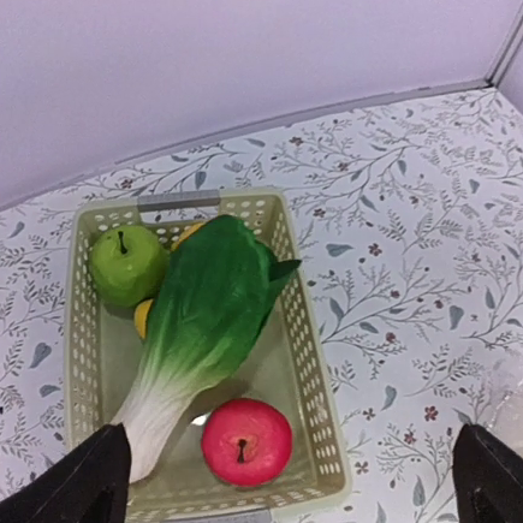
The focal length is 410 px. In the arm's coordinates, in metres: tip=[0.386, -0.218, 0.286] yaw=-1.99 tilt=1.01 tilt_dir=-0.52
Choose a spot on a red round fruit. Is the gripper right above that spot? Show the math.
Red round fruit: at (248, 434)
Spot straight below the gripper: (249, 463)
Offset right in the image ≈ -0.002 m
Offset up in the image ≈ 0.023 m
Image right, in the arm's axes = (cos(yaw), sin(yaw)) = (cos(-1.99), sin(-1.99)) = (-0.407, -0.913)
Image up, in the arm's axes = (-sin(yaw), cos(yaw)) = (0.913, -0.407)
Move = offset right × image right + offset up × image up = -0.002 × (-0.407, -0.913) + 0.023 × (0.913, -0.407) = (0.022, -0.008) m
Target = tip + move = (0.386, -0.218) + (0.022, -0.008) = (0.408, -0.226) m
Distance to move = √(0.022² + (-0.008)²) = 0.023 m
Lined up (within 0.02 m)? 0.023 ≥ 0.02, so no
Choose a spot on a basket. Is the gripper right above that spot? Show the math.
Basket: at (285, 374)
Spot straight below the gripper: (249, 463)
Offset right in the image ≈ 0.036 m
Offset up in the image ≈ 0.088 m
Image right, in the arm's axes = (cos(yaw), sin(yaw)) = (cos(-1.99), sin(-1.99)) = (-0.407, -0.913)
Image up, in the arm's axes = (-sin(yaw), cos(yaw)) = (0.913, -0.407)
Move = offset right × image right + offset up × image up = 0.036 × (-0.407, -0.913) + 0.088 × (0.913, -0.407) = (0.066, -0.069) m
Target = tip + move = (0.386, -0.218) + (0.066, -0.069) = (0.452, -0.287) m
Distance to move = √(0.066² + (-0.069)²) = 0.095 m
Lined up (within 0.02 m)? 0.095 ≥ 0.02, so no
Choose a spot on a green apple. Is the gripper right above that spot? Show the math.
Green apple: at (130, 260)
Spot straight below the gripper: (249, 463)
Offset right in the image ≈ -0.116 m
Offset up in the image ≈ 0.169 m
Image right, in the arm's axes = (cos(yaw), sin(yaw)) = (cos(-1.99), sin(-1.99)) = (-0.407, -0.913)
Image up, in the arm's axes = (-sin(yaw), cos(yaw)) = (0.913, -0.407)
Move = offset right × image right + offset up × image up = -0.116 × (-0.407, -0.913) + 0.169 × (0.913, -0.407) = (0.202, 0.037) m
Target = tip + move = (0.386, -0.218) + (0.202, 0.037) = (0.588, -0.181) m
Distance to move = √(0.202² + 0.037²) = 0.205 m
Lined up (within 0.02 m)? 0.205 ≥ 0.02, so no
